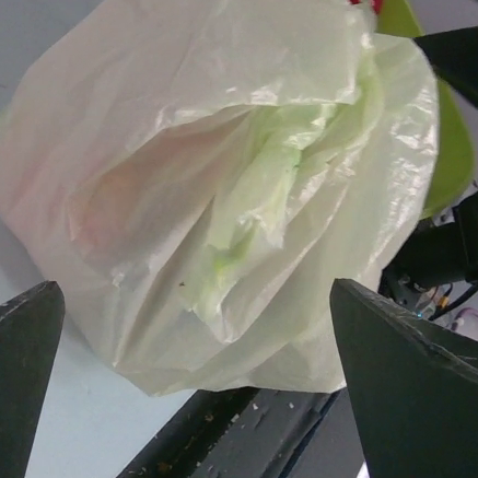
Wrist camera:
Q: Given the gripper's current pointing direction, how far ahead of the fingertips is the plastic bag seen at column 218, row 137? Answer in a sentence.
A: Ignoring sideways offset, the plastic bag is ahead of the fingertips along the tool axis by 0.07m.
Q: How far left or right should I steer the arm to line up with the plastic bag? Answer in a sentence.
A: The lateral move that lines the hand up with the plastic bag is 0.01m to the right.
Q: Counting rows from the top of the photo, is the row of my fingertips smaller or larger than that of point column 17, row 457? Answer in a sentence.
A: The row number is smaller for the fingertips.
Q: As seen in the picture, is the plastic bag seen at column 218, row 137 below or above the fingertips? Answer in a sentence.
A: In the picture, the plastic bag seen at column 218, row 137 is above the fingertips.
